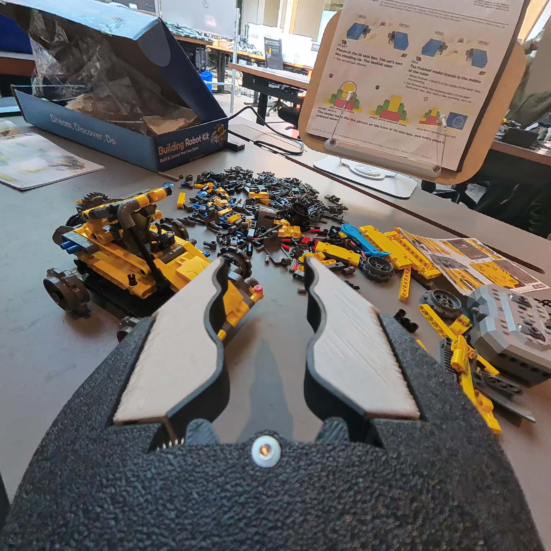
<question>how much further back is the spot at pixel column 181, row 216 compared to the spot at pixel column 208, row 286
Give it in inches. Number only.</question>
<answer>9.6</answer>
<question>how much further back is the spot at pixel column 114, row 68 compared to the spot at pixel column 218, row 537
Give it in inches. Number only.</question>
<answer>17.2</answer>
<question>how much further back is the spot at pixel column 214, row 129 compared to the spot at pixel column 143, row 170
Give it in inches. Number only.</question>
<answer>3.6</answer>
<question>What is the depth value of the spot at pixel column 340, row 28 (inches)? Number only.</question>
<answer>18.9</answer>
